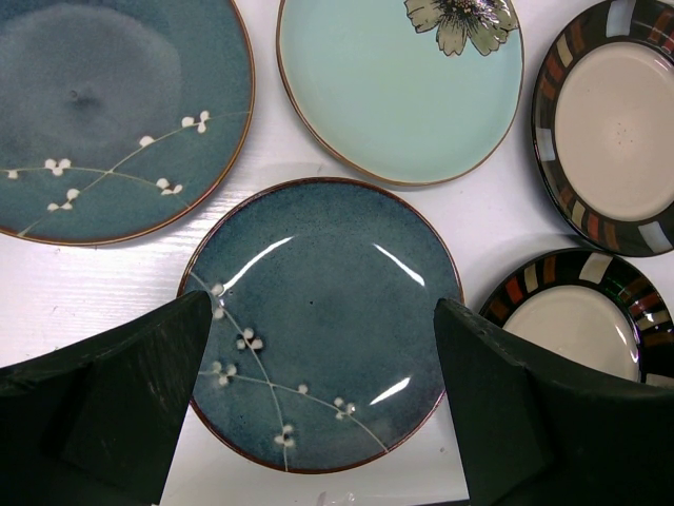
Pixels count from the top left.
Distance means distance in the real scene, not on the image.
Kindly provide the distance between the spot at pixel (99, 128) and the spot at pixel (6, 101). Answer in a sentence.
distance from the spot at pixel (99, 128) to the spot at pixel (6, 101) is roughly 53 mm

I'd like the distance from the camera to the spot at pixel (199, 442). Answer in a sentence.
The photo places the spot at pixel (199, 442) at a depth of 294 mm.

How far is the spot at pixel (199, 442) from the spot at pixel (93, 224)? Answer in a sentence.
The distance separating the spot at pixel (199, 442) and the spot at pixel (93, 224) is roughly 166 mm.

